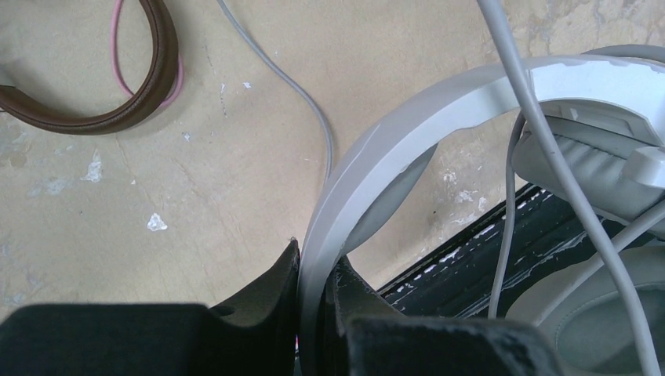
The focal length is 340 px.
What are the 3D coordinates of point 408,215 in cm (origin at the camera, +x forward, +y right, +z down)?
(33.0, 6.9, 2.4)

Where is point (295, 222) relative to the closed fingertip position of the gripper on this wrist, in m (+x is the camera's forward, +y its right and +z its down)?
(0.173, -0.033, 0.004)

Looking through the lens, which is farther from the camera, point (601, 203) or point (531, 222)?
point (531, 222)

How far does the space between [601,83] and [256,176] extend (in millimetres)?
266

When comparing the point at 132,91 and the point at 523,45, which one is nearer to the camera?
the point at 132,91

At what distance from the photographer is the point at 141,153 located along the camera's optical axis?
0.983 ft

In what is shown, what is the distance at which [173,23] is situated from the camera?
0.277 m

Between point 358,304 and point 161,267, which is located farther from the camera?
point 161,267

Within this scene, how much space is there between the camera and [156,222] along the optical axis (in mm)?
310

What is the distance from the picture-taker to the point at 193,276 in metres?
0.320

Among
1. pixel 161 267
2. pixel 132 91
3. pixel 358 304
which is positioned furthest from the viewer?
pixel 161 267

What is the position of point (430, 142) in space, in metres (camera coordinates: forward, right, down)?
(0.092, 0.026, -0.013)

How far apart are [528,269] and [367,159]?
12.50 inches

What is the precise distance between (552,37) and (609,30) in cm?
5.8

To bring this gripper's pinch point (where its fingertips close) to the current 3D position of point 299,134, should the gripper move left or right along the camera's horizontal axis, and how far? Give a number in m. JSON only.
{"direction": "left", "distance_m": 0.028}

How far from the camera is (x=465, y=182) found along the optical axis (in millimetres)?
331

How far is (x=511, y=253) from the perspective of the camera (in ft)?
1.118

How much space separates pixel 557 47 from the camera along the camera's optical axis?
12.59 inches

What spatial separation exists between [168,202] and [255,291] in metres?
0.258

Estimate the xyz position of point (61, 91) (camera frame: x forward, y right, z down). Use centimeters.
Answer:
(28.7, -23.7, -8.6)

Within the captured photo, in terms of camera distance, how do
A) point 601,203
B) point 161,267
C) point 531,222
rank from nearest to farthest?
point 601,203
point 161,267
point 531,222

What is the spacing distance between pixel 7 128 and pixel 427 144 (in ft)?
1.204

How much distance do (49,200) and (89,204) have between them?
34 millimetres

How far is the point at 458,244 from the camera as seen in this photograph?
1.105ft

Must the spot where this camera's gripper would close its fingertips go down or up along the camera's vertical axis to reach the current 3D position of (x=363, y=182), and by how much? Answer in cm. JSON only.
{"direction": "up", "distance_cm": 2.7}

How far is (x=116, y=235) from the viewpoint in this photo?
30.8cm

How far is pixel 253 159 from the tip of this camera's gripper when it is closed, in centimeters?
18.4
